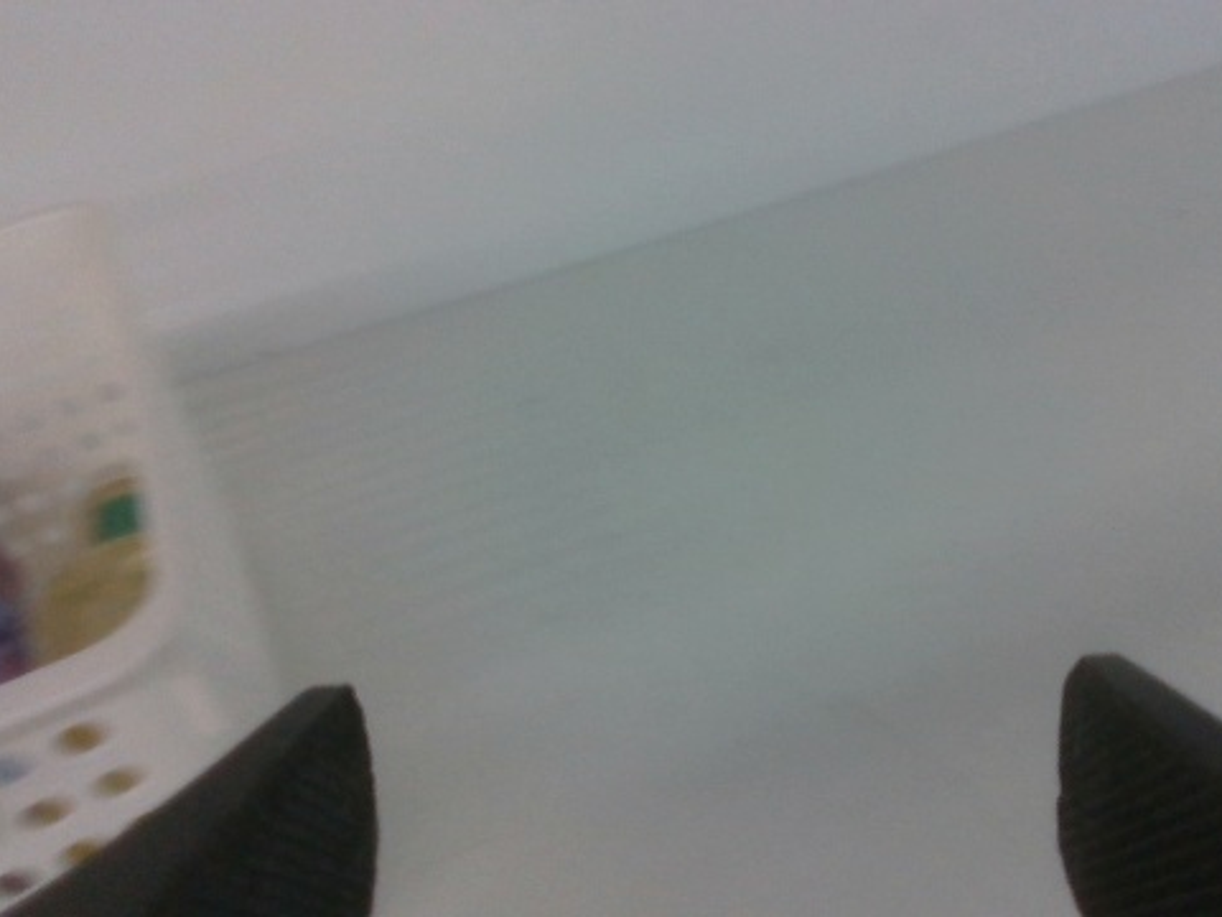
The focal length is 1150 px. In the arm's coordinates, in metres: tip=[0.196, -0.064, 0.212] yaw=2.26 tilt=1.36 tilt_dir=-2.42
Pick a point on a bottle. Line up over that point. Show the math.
Bottle: at (103, 584)
Spot straight below the gripper: below the image
Gap right in the image: about -0.243 m
Gap up in the image: about 0.249 m
Image right, in the arm's axes = (cos(yaw), sin(yaw)) = (cos(2.26), sin(2.26)) = (-0.636, 0.772)
Image up, in the arm's axes = (-sin(yaw), cos(yaw)) = (-0.772, -0.636)
Move = gap right * image right + gap up * image up = -0.243 * (-0.636, 0.772) + 0.249 * (-0.772, -0.636) = (-0.038, -0.346) m
New position = tip + move = (0.196, -0.064) + (-0.038, -0.346) = (0.158, -0.410) m
Distance to move = sqrt((-0.038)^2 + (-0.346)^2) = 0.348 m
Already lined up (within 0.02 m)? 0.348 >= 0.02, so no
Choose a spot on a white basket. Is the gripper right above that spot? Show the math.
White basket: at (16, 378)
Spot straight below the gripper: below the image
Gap right in the image: about -0.260 m
Gap up in the image: about 0.287 m
Image right, in the arm's axes = (cos(yaw), sin(yaw)) = (cos(2.26), sin(2.26)) = (-0.636, 0.772)
Image up, in the arm's axes = (-sin(yaw), cos(yaw)) = (-0.772, -0.636)
Move = gap right * image right + gap up * image up = -0.260 * (-0.636, 0.772) + 0.287 * (-0.772, -0.636) = (-0.056, -0.383) m
New position = tip + move = (0.196, -0.064) + (-0.056, -0.383) = (0.140, -0.447) m
Distance to move = sqrt((-0.056)^2 + (-0.383)^2) = 0.387 m
Lined up (within 0.02 m)? 0.387 >= 0.02, so no
